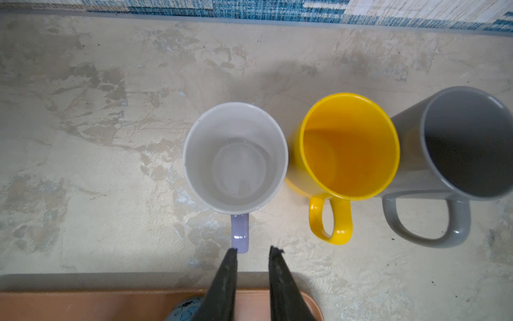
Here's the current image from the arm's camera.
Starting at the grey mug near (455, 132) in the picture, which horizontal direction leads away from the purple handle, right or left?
Right

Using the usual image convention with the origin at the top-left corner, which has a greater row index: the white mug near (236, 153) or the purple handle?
The purple handle

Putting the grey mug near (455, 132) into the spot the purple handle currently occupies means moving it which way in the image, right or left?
Left

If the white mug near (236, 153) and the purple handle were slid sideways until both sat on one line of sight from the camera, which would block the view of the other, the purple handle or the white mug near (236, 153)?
The purple handle

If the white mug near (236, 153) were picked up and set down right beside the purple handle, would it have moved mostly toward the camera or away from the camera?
Toward the camera

